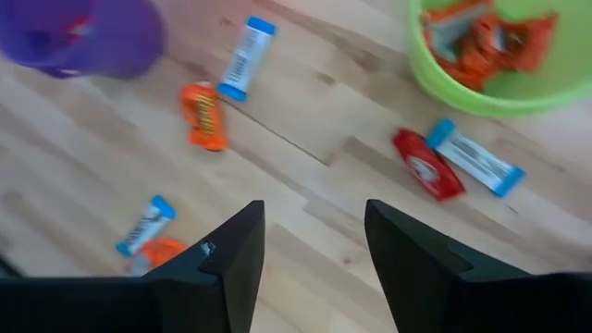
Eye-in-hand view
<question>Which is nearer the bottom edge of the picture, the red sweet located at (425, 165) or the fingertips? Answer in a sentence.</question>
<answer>The fingertips are nearer the bottom of the picture than the red sweet located at (425, 165).</answer>
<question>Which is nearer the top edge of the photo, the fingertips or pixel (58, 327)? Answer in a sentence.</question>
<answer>The fingertips are nearer the top of the photo than pixel (58, 327).</answer>
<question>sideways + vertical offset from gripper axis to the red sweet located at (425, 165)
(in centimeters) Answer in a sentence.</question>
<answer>Move the gripper 12.2 centimeters right and 5.1 centimeters down.</answer>
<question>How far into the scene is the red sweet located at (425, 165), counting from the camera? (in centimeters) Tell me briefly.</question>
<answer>30.1 centimeters from the camera.</answer>
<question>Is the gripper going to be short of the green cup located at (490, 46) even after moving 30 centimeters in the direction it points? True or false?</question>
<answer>false</answer>
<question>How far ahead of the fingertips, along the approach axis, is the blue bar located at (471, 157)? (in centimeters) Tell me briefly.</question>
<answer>18.5 centimeters along the approach axis.</answer>
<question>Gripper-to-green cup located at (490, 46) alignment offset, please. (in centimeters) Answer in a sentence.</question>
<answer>Adjust 15.9 centimeters right and 6.1 centimeters up.</answer>
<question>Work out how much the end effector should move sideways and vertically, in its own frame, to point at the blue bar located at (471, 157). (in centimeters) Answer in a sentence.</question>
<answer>In gripper coordinates, pointing the fingers straight at the blue bar located at (471, 157) calls for a shift of 16.5 centimeters right and 4.2 centimeters down.</answer>
